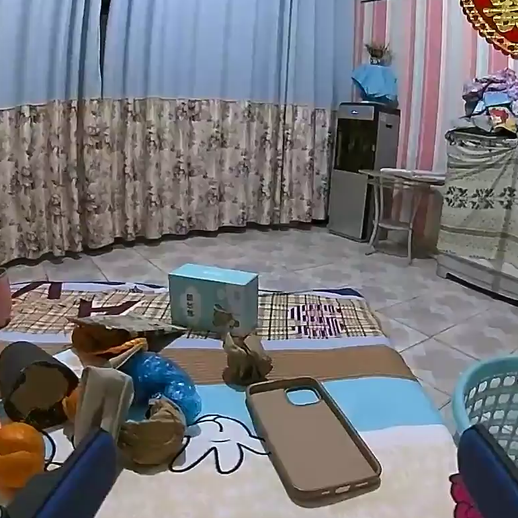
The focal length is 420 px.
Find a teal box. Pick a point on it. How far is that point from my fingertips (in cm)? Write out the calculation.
Where the fingertips would meet: at (288, 420), depth: about 12.9 cm
Teal box: at (214, 300), depth: about 50.8 cm
Forward = object depth - fingertip depth = 50.8 - 12.9 = 37.9 cm
Right of the fingertips: about -8.8 cm
Down from the fingertips: about -4.3 cm
Total distance = sqrt(forward^2 + right^2 + down^2) = sqrt(37.9^2 + (-8.8)^2 + (-4.3)^2) = 39.1 cm
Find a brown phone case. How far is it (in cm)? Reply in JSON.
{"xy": [322, 461], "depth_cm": 31.4}
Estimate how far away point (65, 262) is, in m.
2.252
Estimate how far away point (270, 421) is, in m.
0.359
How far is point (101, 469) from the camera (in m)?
0.087
